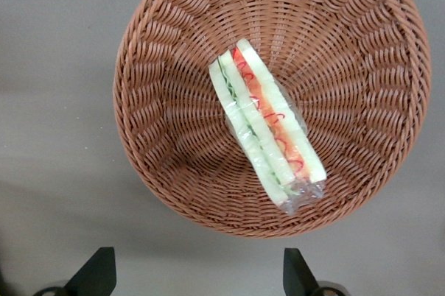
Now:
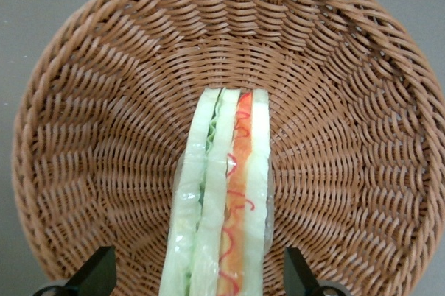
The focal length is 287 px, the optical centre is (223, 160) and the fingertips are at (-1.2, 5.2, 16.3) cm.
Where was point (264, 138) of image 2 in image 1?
[263, 70]
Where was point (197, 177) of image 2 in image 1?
[242, 122]
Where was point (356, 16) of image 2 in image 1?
out of view
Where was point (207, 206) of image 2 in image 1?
[258, 134]
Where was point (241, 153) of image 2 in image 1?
[256, 91]
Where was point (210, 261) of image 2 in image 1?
[277, 159]
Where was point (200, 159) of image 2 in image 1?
[236, 112]
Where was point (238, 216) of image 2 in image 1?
[278, 127]
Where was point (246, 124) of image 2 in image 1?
[247, 69]
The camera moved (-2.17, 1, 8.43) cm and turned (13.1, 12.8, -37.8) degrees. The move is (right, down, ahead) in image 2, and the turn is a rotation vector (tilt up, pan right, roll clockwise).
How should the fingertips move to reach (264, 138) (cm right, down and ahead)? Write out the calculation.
Same point in image 1: (263, 70)
Lens distortion: small
Corrected for the turn = (263, 70) rotated by (-13.1, -12.8, 37.8) degrees = (226, 156)
Disparity in x = 226 − 264 = -38 px
Pixels from centre = 226 − 223 = 3 px
Depth = (focal length × move right − pixels from centre × move ahead) / disparity = (287 × (-2.17) − 3 × 8.43) / (-38) = (-622.79 − 25.29) / (-38) = -648.08 / (-38) = 17.1 cm
Right of the camera = (x − centre x) × depth / focal length = (264 − 223) × 17.1 / 287 = 2.4 cm
Down from the camera = (y − centre y) × depth / focal length = (138 − 160) × 17.1 / 287 = -1.3 cm
Offset = (right, down, depth) − fingertips = (2.4, -1.3, 17.1) − (-1.2, 5.2, 16.3) = (3.6, -6.5, 0.8) cm
Would the fingertips close on that exact spot? no
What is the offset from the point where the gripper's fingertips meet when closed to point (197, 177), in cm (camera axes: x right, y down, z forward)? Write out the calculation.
Same point in image 1: (242, 122)
Lens distortion: small
Corrected for the turn = (242, 122) rotated by (-13.1, -12.8, 37.8) degrees = (180, 183)
Disparity in x = 180 − 197 = -17 px
Pixels from centre = 180 − 223 = -43 px
Depth = (focal length × move right − pixels from centre × move ahead) / disparity = (287 × (-2.17) − (-43) × 8.43) / (-17) = (-622.79 − (-362.49)) / (-17) = -260.3 / (-17) = 15.3 cm
Right of the camera = (x − centre x) × depth / focal length = (197 − 223) × 15.3 / 287 = -1.4 cm
Down from the camera = (y − centre y) × depth / focal length = (177 − 160) × 15.3 / 287 = 0.9 cm
Offset = (right, down, depth) − fingertips = (-1.4, 0.9, 15.3) − (-1.2, 5.2, 16.3) = (-0.2, -4.3, -1.0) cm
Would the fingertips close on that exact spot? no
